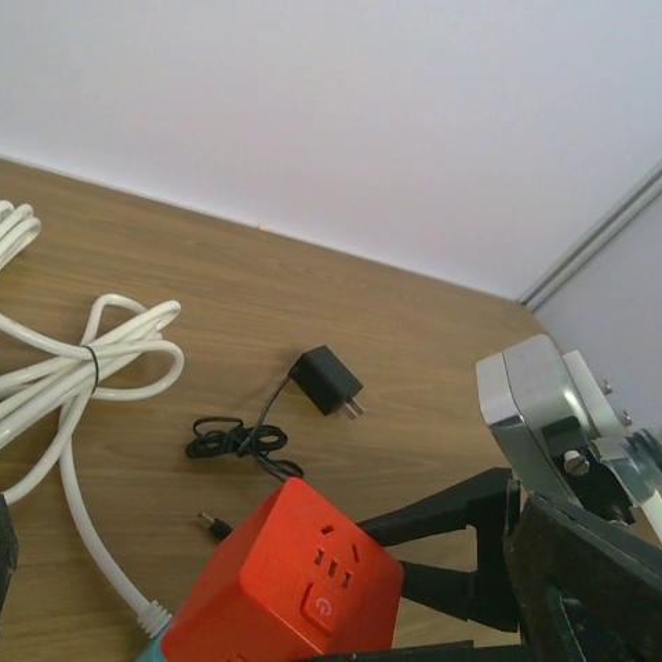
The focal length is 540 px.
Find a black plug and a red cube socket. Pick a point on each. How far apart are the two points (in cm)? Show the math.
Black plug: pixel (323, 378), depth ≈ 42.6 cm
Red cube socket: pixel (295, 586), depth ≈ 17.8 cm
Gap in the image plane ≈ 6.4 cm
Depth gap = 42.6 − 17.8 = 24.8 cm
Straight-line distance = √(gap in the image plane² + depth gap²) = √(6.4² + 24.8²) = 25.6 cm
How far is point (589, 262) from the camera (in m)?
0.840
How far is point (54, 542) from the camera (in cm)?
26.6
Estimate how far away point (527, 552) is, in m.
0.088
